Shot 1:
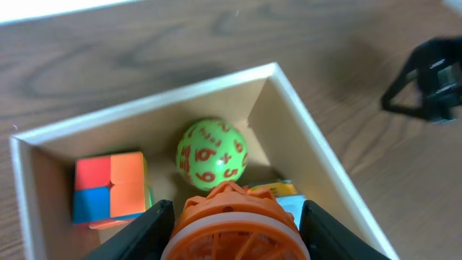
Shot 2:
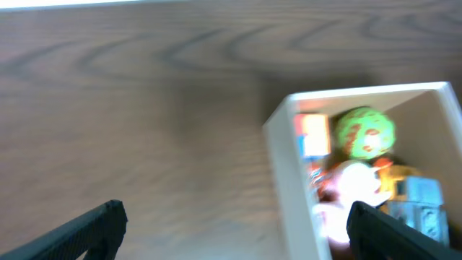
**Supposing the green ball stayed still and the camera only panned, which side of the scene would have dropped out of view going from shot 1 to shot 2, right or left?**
Right

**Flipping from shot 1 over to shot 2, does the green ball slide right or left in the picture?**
Right

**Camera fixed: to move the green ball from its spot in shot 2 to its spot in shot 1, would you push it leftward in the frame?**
Yes

